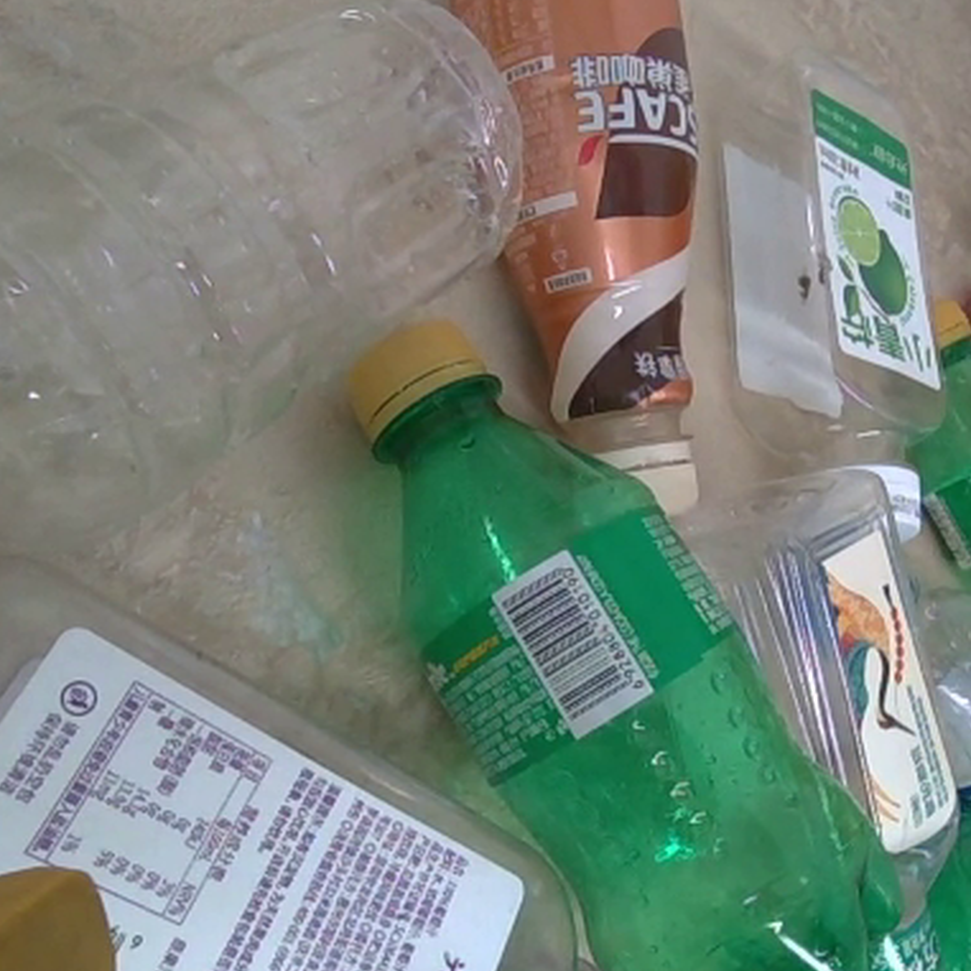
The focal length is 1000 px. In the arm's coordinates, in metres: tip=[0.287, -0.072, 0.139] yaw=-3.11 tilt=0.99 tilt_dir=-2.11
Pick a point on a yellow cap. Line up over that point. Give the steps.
Yellow cap: pixel (426, 355)
Spot straight below the gripper: (249, 888)
Gap right in the image ≈ 0.029 m
Gap up in the image ≈ 0.107 m
Image right, in the arm's axes = (cos(yaw), sin(yaw)) = (cos(-3.11), sin(-3.11)) = (-1.000, -0.032)
Image up, in the arm's axes = (-sin(yaw), cos(yaw)) = (0.032, -1.000)
Move = gap right · image right + gap up · image up = 0.029 · (-1.000, -0.032) + 0.107 · (0.032, -1.000) = (-0.026, -0.108) m
New position = tip + move = (0.287, -0.072) + (-0.026, -0.108) = (0.261, -0.180) m
Distance to move = √((-0.026)² + (-0.108)²) = 0.111 m
Lined up before moving (within 0.02 m)? 0.111 ≥ 0.02, so no
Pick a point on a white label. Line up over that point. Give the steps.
White label: pixel (307, 939)
Spot straight below the gripper: (249, 888)
Gap right in the image ≈ 0.011 m
Gap up in the image ≈ -0.008 m
Image right, in the arm's axes = (cos(yaw), sin(yaw)) = (cos(-3.11), sin(-3.11)) = (-1.000, -0.032)
Image up, in the arm's axes = (-sin(yaw), cos(yaw)) = (0.032, -1.000)
Move = gap right · image right + gap up · image up = 0.011 · (-1.000, -0.032) + (-0.008) · (0.032, -1.000) = (-0.011, 0.008) m
New position = tip + move = (0.287, -0.072) + (-0.011, 0.008) = (0.276, -0.064) m
Distance to move = √((-0.011)² + 0.008²) = 0.014 m
Lined up before moving (within 0.02 m)? 0.014 < 0.02, so yes
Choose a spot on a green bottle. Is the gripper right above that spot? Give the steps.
Green bottle: pixel (589, 666)
Spot straight below the gripper: (249, 888)
Gap right in the image ≈ 0.051 m
Gap up in the image ≈ 0.038 m
Image right, in the arm's axes = (cos(yaw), sin(yaw)) = (cos(-3.11), sin(-3.11)) = (-1.000, -0.032)
Image up, in the arm's axes = (-sin(yaw), cos(yaw)) = (0.032, -1.000)
Move = gap right · image right + gap up · image up = 0.051 · (-1.000, -0.032) + 0.038 · (0.032, -1.000) = (-0.050, -0.040) m
New position = tip + move = (0.287, -0.072) + (-0.050, -0.040) = (0.237, -0.112) m
Distance to move = √((-0.050)² + (-0.040)²) = 0.064 m
Lined up (within 0.02 m)? 0.064 ≥ 0.02, so no
